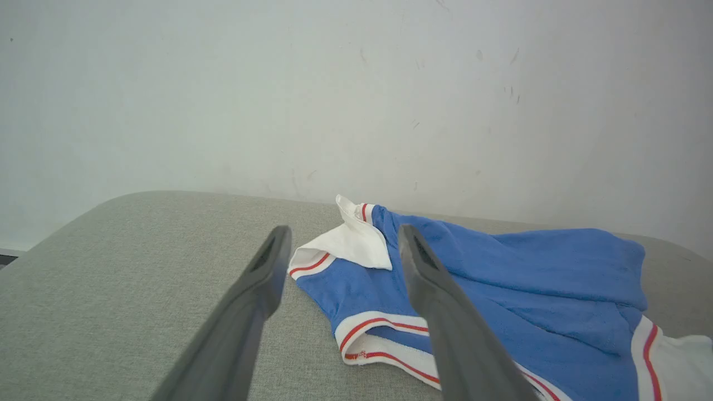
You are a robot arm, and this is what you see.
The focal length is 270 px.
Which lies at the greater depth: the garment near 501,278 or point 112,55?
=> My answer is point 112,55.
Checking: how far is point 112,55 from the garment near 501,278?
=> About 71.9 cm apart.
I want to know how far point 595,82 is from the camera.
=> Close to 49.3 cm.
I'm wondering how far point 455,307 is from point 595,82.
=> Just about 65.7 cm.
Point 87,312 — depth?
=> Maybe 23.5 cm.
